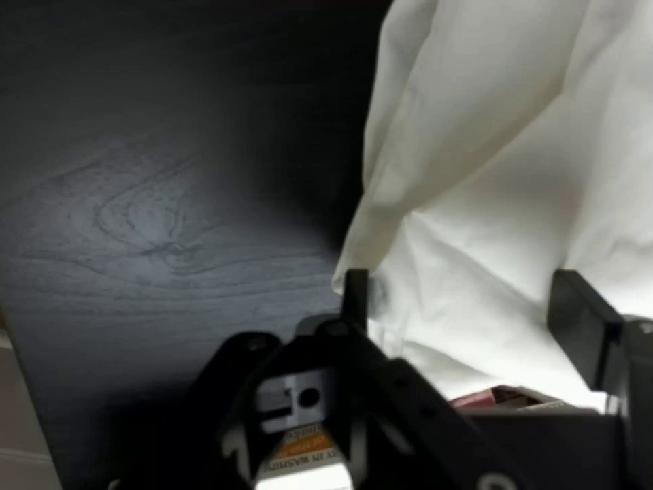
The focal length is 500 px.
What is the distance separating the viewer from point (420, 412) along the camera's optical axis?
3.38 inches

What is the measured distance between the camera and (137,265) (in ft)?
0.582

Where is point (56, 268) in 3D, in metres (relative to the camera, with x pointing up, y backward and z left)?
(-0.008, -0.175, 0.090)

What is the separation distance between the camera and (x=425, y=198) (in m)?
0.153

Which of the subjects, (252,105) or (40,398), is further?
(40,398)

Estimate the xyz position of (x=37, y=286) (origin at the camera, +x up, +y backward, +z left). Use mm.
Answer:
(-14, -177, 97)

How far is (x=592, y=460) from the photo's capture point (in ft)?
0.265

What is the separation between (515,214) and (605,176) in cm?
3.2

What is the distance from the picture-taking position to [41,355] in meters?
0.189

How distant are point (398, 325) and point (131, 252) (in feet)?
0.307

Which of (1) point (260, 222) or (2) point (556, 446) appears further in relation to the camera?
(1) point (260, 222)

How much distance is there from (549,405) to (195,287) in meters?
0.134

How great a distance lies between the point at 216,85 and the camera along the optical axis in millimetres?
157

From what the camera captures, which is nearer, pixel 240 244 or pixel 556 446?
pixel 556 446

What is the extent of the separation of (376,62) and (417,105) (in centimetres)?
2.2

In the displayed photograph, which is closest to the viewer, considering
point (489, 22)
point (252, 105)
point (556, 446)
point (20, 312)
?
point (556, 446)

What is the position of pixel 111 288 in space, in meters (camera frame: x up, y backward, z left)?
(-0.015, -0.180, 0.074)

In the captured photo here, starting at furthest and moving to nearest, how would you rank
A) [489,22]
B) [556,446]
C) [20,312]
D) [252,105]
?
[20,312] → [252,105] → [489,22] → [556,446]

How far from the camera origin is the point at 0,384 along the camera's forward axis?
1.950 feet

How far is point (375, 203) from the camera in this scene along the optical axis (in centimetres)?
15.7

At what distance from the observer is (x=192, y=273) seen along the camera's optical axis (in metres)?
0.181

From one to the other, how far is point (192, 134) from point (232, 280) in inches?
2.09

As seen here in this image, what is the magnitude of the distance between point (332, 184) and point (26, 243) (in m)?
0.101
